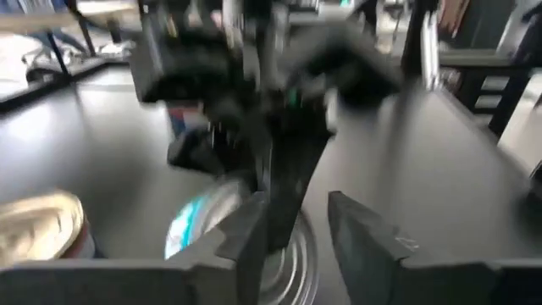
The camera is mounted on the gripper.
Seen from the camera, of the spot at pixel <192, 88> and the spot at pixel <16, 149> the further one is the spot at pixel <16, 149>.
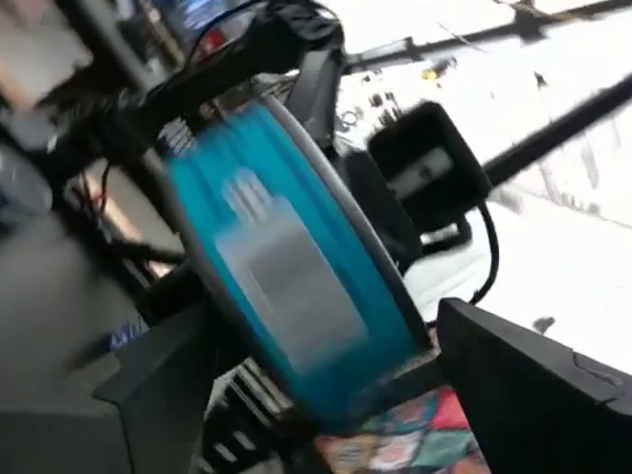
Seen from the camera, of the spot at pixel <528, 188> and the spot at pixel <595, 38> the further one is the spot at pixel <528, 188>.
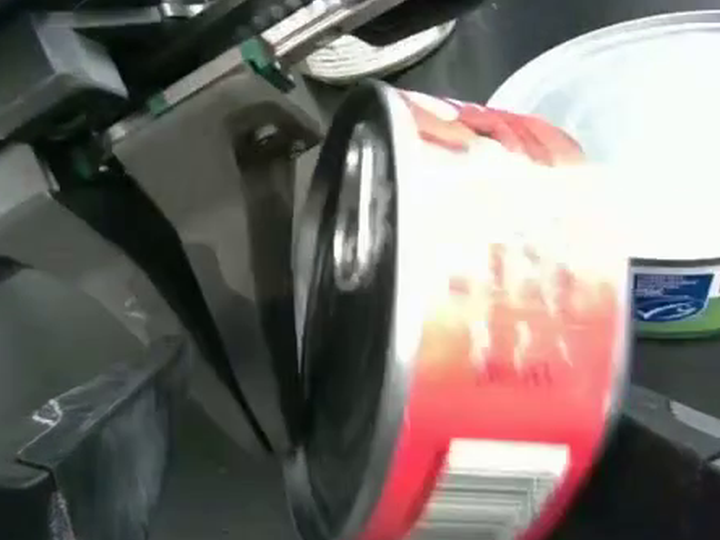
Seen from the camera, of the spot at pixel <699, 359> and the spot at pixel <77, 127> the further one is the spot at pixel <699, 359>.
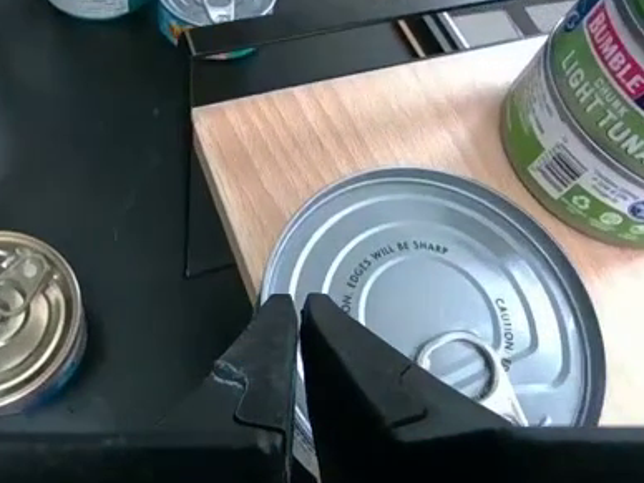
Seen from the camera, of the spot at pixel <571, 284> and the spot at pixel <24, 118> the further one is the spot at pixel <24, 118>.
